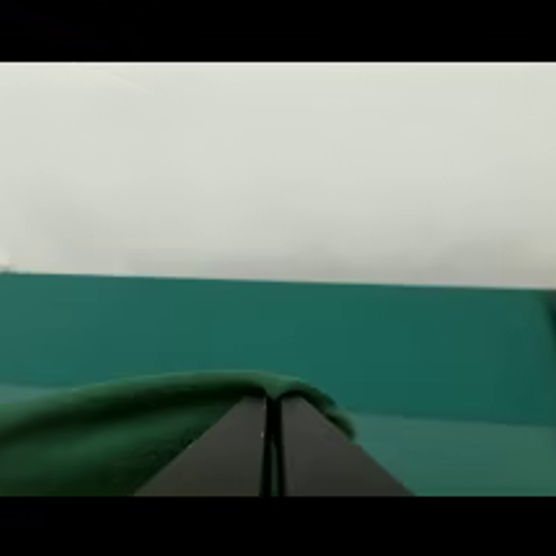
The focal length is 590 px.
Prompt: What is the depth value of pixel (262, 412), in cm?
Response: Maybe 14.2 centimeters.

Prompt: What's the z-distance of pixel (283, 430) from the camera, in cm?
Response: 13.5 centimeters or so.

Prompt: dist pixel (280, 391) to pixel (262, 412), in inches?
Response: Looks like 0.7 inches.

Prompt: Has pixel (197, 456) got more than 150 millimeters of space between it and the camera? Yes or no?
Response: No.

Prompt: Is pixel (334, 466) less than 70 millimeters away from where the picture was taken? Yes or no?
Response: No.

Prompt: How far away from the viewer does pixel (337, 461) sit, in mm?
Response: Pixel (337, 461) sits about 117 millimeters away.

